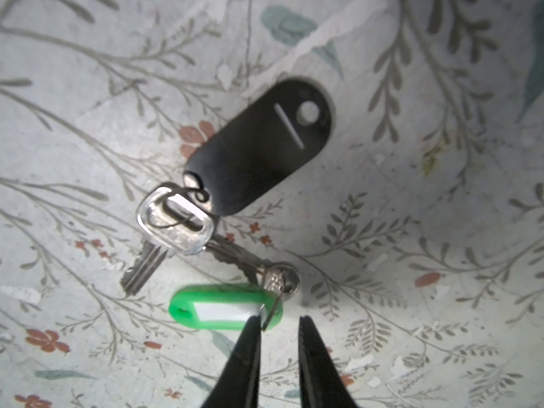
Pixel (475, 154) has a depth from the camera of 0.070 m.
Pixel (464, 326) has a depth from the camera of 0.111 m.
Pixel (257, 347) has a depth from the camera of 0.079 m.
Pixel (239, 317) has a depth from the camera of 0.097 m.
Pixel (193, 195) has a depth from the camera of 0.074 m.
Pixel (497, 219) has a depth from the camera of 0.081 m.
